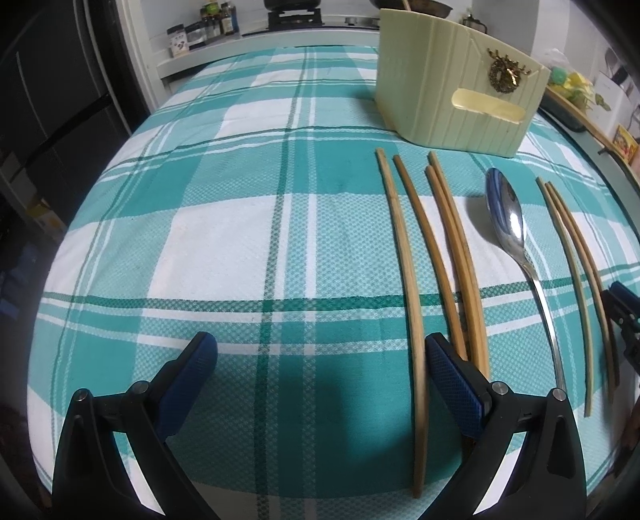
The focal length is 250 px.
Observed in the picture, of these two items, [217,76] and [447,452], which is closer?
[447,452]

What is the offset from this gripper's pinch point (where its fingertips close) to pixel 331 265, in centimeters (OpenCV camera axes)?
(0.8, -3.4, 0.3)

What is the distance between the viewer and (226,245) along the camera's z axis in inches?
5.65

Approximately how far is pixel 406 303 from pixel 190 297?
118 millimetres

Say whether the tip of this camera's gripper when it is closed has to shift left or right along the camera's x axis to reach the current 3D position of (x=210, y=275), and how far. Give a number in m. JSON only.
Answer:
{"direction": "left", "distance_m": 0.061}

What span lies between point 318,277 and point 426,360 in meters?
0.070

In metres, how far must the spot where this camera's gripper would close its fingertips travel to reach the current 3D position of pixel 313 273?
0.031

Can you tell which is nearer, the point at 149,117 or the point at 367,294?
the point at 367,294

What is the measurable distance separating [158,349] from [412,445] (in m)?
0.138

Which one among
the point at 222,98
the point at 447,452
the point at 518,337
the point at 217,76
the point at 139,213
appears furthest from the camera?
the point at 217,76

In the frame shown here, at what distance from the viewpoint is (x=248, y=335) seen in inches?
4.52

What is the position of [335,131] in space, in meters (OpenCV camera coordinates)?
(0.017, -0.124, 0.206)

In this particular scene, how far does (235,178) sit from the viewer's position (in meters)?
0.176

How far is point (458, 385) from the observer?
0.240ft

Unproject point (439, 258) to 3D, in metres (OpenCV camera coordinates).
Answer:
(0.070, -0.004, 0.130)

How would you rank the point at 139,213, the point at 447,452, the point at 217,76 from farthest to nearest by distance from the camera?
the point at 217,76
the point at 139,213
the point at 447,452

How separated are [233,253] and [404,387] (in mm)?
117

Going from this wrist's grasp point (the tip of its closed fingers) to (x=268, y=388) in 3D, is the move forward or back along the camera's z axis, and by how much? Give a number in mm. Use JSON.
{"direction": "back", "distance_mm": 29}

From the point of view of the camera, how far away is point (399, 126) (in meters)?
0.197

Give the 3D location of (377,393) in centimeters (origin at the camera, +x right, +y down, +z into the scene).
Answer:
(2.7, 5.8, 9.8)

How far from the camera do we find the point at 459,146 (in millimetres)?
189

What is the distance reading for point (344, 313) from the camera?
120mm

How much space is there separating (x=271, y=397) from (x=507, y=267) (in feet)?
0.517

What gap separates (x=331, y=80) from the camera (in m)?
0.294

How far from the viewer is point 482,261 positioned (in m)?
0.130

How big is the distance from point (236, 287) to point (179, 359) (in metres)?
0.055
